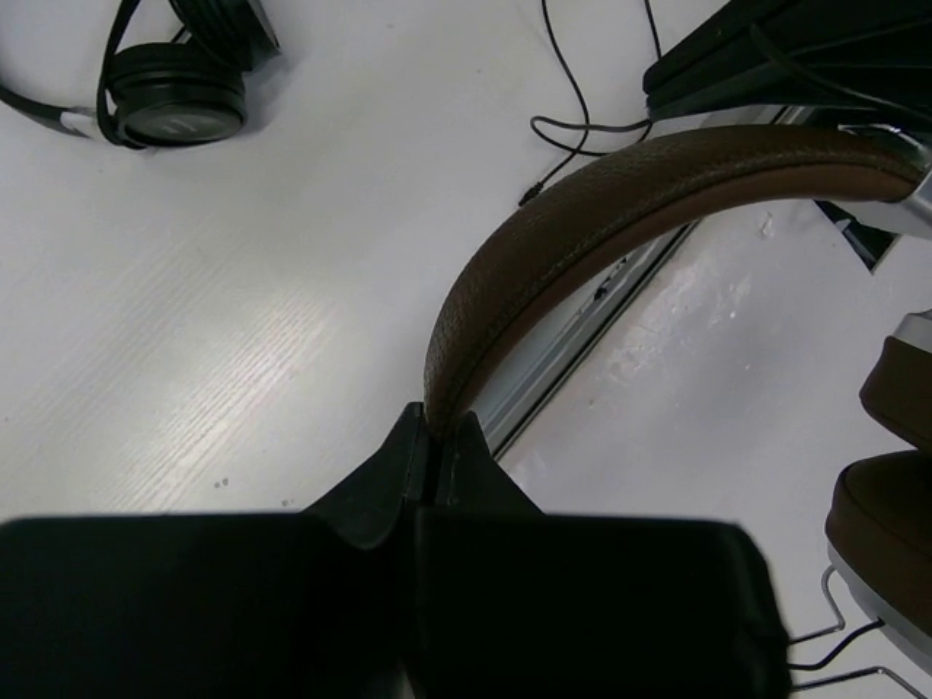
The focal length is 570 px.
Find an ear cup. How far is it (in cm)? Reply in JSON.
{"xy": [179, 98], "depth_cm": 28.4}
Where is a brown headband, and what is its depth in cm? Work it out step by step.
Position in the image: (664, 182)
Endpoints: (430, 345), (840, 133)
Size in pixels = sqrt((840 - 430)^2 + (345 - 133)^2) = 462 px
Real size ≈ 9.5 cm
Depth = focal length * real size / size in pixels = 570 * 9.5 / 462 = 11.7 cm
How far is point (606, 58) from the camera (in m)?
0.387
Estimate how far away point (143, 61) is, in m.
0.278
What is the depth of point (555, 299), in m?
0.111
